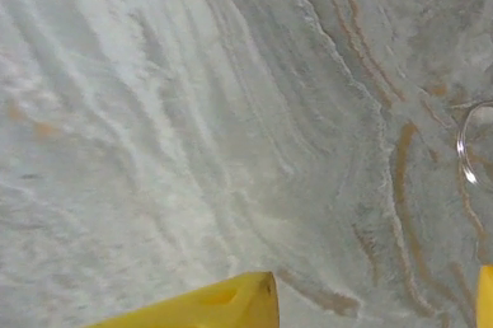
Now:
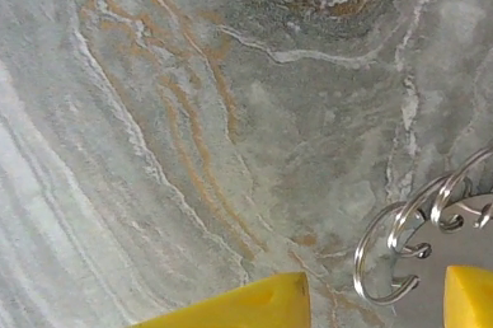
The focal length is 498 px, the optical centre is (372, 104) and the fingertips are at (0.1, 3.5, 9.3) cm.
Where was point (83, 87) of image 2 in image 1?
out of view
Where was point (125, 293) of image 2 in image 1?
[281, 137]
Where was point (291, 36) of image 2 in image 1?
out of view
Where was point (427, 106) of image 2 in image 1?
out of view
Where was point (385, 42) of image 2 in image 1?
out of view
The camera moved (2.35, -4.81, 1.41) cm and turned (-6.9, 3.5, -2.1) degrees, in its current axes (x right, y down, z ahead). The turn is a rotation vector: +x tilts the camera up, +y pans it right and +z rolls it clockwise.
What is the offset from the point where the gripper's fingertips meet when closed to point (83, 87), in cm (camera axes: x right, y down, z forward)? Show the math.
Same point in image 1: out of view, so can't triangulate
Depth by eye ~ 9.3 cm
Right of the camera = (x - centre x) * depth / focal length = (83 - 372) * 9.3 / 498 = -5.4 cm
Down from the camera = (y - centre y) * depth / focal length = (87 - 104) * 9.3 / 498 = -0.3 cm
Offset = (right, down, depth) - fingertips = (-5.4, -0.3, 9.3) - (0.1, 3.5, 9.3) = (-5.5, -3.8, 0.0) cm
Would the fingertips close on that exact spot? no
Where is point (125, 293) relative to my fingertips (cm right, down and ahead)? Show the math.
Same point in image 1: (281, 137)
Lens distortion: small
Without the rotation = (281, 137) rotated by (6.9, -3.5, 2.1) degrees = (249, 73)
Disparity in y = 73 - 293 = -220 px
Pixels from centre = 73 - 104 = -31 px
Depth = (focal length * move down - pixels from centre * move ahead) / disparity = (498 * (-4.81) - (-31) * 1.41) / (-220) = (-2395.38 - (-43.71)) / (-220) = -2351.67 / (-220) = 10.7 cm
Right of the camera = (x - centre x) * depth / focal length = (125 - 372) * 10.7 / 498 = -5.3 cm
Down from the camera = (y - centre y) * depth / focal length = (293 - 104) * 10.7 / 498 = 4.1 cm
Offset = (right, down, depth) - fingertips = (-5.3, 4.1, 10.7) - (0.1, 3.5, 9.3) = (-5.4, 0.6, 1.4) cm
Would the fingertips close on that exact spot? no
